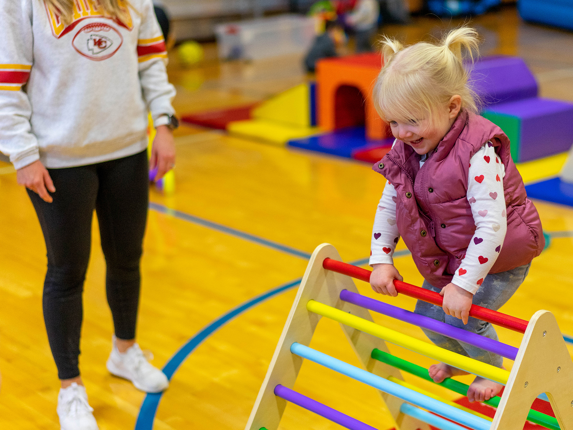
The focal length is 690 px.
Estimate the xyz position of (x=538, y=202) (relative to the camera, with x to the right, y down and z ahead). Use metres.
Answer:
(1.21, -0.06, 3.31)

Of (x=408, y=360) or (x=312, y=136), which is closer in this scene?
(x=408, y=360)

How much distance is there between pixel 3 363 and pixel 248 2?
28.2 feet

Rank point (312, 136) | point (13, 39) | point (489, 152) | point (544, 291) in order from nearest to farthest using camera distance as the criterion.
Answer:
point (489, 152)
point (13, 39)
point (544, 291)
point (312, 136)

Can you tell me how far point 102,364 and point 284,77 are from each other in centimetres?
536

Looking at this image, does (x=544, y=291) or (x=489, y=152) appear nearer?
(x=489, y=152)

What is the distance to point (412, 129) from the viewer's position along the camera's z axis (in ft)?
4.08

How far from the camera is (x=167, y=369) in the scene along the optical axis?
2019 mm

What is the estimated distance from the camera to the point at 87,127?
1.60 m

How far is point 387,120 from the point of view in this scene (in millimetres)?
1280

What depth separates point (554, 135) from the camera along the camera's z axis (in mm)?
3910

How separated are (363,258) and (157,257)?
2.77ft

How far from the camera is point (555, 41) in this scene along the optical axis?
8976 mm

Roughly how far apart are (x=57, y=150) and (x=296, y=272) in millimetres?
1238

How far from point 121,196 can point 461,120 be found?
872mm

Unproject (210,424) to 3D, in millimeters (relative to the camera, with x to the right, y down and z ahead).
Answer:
(-195, 535, 1758)

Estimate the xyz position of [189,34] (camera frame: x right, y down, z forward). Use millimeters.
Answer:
(-1333, -2474, 9442)

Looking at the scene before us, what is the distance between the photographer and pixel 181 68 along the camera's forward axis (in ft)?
26.3

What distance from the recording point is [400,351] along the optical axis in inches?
81.2

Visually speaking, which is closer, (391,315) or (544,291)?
(391,315)

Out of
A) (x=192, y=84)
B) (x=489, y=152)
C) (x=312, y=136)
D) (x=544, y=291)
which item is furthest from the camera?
(x=192, y=84)

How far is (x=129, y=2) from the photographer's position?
1.65 m

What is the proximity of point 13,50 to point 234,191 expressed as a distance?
88.3 inches
